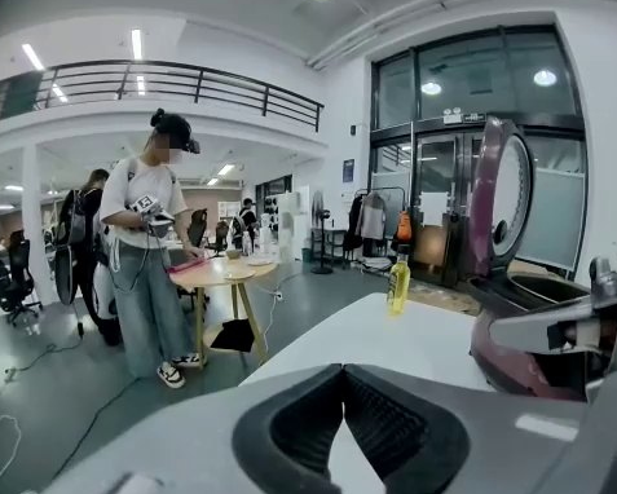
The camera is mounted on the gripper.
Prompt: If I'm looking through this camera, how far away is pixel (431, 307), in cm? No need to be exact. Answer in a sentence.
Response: Pixel (431, 307) appears at a camera distance of 55 centimeters.

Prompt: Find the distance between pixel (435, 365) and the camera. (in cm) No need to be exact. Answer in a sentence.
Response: From the viewpoint of this photo, pixel (435, 365) is 29 centimeters away.

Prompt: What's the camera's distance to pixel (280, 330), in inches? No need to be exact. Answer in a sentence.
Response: The camera is separated from pixel (280, 330) by 67 inches.

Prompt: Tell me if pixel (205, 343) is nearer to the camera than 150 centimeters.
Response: Yes.

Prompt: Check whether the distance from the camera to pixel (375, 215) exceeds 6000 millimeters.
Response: No.

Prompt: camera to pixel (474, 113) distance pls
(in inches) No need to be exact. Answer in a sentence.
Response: Pixel (474, 113) appears at a camera distance of 79 inches.

